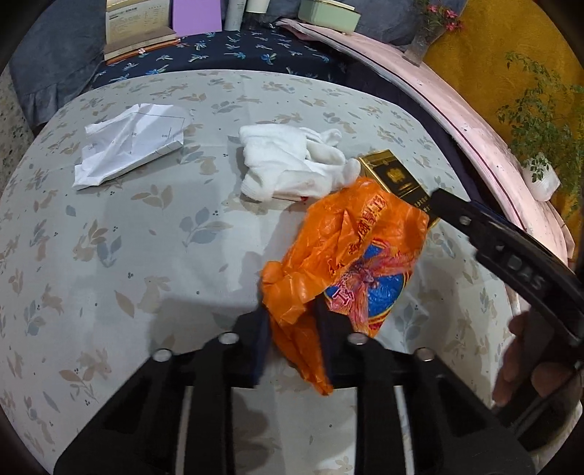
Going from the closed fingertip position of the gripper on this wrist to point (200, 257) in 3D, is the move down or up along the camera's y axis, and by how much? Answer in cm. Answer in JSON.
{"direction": "up", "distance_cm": 2.2}

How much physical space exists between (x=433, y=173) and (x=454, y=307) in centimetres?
17.7

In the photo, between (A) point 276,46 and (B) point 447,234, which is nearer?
(B) point 447,234

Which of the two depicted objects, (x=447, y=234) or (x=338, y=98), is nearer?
(x=447, y=234)

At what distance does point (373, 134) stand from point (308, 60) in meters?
0.423

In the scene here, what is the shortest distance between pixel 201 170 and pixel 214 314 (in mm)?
108

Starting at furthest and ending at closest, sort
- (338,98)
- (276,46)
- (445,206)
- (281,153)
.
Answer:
(276,46)
(338,98)
(281,153)
(445,206)

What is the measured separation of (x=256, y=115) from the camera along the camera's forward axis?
0.684ft

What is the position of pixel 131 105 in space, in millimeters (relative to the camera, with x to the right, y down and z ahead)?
(-199, -162, 187)

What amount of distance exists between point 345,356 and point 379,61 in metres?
0.607

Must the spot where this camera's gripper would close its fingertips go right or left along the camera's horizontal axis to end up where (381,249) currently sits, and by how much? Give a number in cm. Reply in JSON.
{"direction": "right", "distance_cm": 5.5}

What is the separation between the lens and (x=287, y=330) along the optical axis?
4.00 inches

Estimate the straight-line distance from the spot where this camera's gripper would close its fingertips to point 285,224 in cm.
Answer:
4.9

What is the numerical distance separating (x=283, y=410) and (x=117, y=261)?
13.4 centimetres

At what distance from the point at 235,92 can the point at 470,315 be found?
0.356 metres

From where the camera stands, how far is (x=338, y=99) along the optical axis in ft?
0.888

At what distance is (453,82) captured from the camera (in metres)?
0.684

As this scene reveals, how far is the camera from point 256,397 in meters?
0.100

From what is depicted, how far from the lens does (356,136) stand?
0.229 meters

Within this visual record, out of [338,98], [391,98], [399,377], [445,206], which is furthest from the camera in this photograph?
[391,98]

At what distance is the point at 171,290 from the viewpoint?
115mm

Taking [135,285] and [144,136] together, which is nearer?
[135,285]

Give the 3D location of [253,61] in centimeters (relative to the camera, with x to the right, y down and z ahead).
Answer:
(-8.9, -40.2, 39.3)

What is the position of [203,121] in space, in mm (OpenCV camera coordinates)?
(-89, -116, 191)

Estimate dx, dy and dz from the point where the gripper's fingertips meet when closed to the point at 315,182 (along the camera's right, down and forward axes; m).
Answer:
(0.015, -0.070, 0.011)

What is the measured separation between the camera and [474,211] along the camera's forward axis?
0.099 m

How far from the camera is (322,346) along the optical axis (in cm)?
8.1
